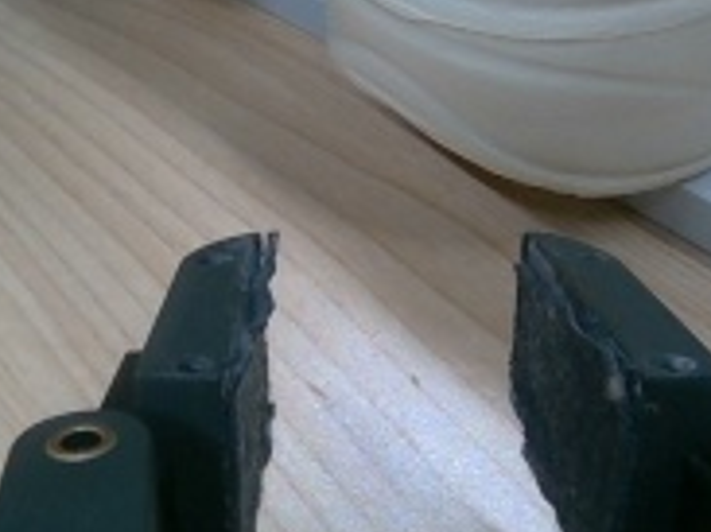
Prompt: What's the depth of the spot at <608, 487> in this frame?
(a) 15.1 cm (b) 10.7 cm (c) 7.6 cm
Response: (c)

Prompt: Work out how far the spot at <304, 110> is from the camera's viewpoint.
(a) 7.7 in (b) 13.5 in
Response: (a)

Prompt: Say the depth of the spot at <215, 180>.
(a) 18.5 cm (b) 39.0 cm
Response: (a)

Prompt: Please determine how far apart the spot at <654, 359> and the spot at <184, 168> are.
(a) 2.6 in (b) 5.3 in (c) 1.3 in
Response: (b)

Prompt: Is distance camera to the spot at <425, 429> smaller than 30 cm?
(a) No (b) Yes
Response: (b)

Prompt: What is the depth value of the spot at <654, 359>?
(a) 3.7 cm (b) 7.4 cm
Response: (b)

